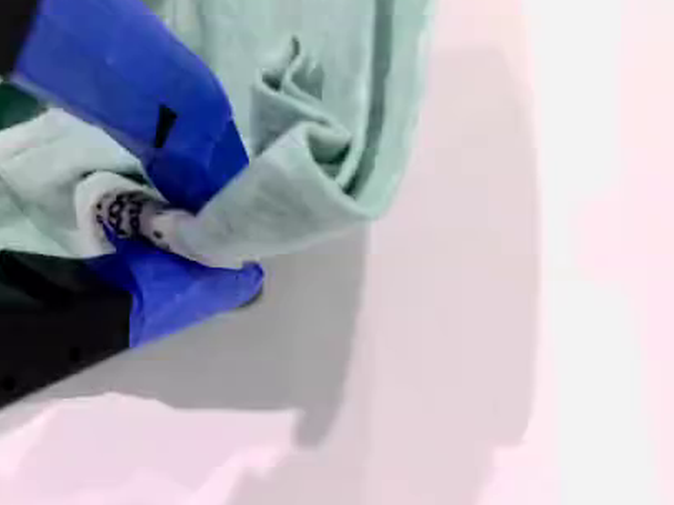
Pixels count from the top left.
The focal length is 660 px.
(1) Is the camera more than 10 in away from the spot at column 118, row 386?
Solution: no
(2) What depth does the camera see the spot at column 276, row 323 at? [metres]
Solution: 0.152
